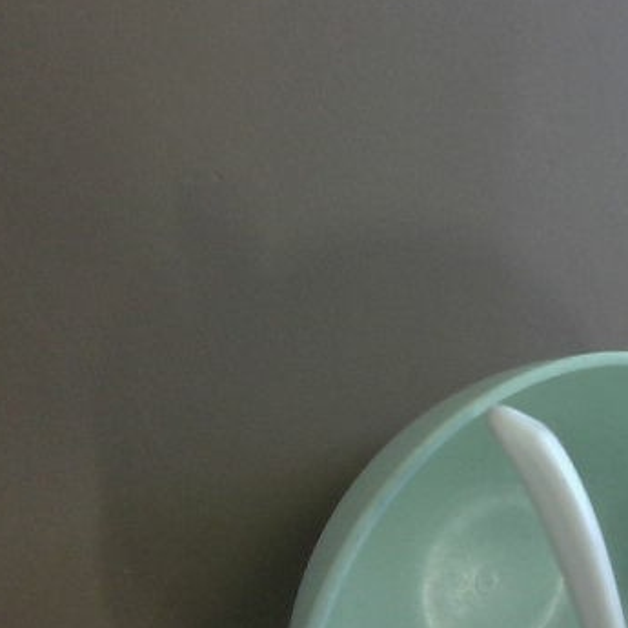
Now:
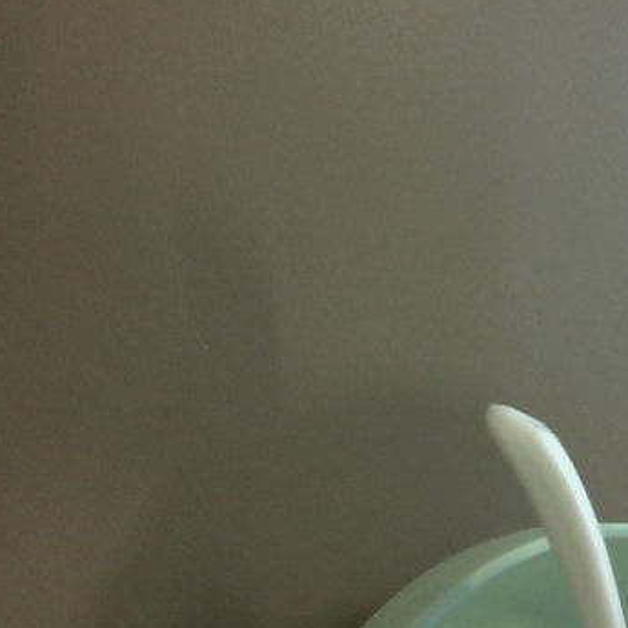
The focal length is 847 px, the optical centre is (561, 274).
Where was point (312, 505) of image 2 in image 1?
[327, 340]
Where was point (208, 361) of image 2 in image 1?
[220, 191]
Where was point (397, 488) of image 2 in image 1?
[411, 328]
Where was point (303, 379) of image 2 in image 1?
[315, 215]
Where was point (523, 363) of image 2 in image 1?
[535, 211]
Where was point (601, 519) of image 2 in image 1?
[611, 370]
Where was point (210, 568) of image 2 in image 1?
[228, 396]
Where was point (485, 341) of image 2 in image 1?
[497, 187]
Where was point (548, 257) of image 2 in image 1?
[561, 106]
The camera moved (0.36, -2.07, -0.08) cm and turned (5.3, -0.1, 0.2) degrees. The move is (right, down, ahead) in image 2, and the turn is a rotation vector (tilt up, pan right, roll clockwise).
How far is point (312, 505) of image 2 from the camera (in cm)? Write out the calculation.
In image 1: (327, 340)
Lens distortion: small
Without the rotation = (327, 340) rotated by (-5.3, 0.1, -0.2) degrees = (326, 420)
Parallax in y = 420 − 505 = -85 px
Pixels from centre = 420 − 274 = 146 px
Depth = (focal length × move down − pixels from centre × move ahead) / parallax = (847 × (-2.07) − 146 × (-0.08)) / (-85) = (-1753.29 − (-11.68)) / (-85) = -1741.61 / (-85) = 20.5 cm
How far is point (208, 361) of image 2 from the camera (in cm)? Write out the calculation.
In image 1: (220, 191)
Lens distortion: small
Without the rotation = (220, 191) rotated by (-5.3, 0.1, -0.2) degrees = (223, 271)
Parallax in y = 271 − 361 = -90 px
Pixels from centre = 271 − 274 = -3 px
Depth = (focal length × move down − pixels from centre × move ahead) / parallax = (847 × (-2.07) − (-3) × (-0.08)) / (-90) = (-1753.29 − 0.24) / (-90) = -1753.53 / (-90) = 19.5 cm
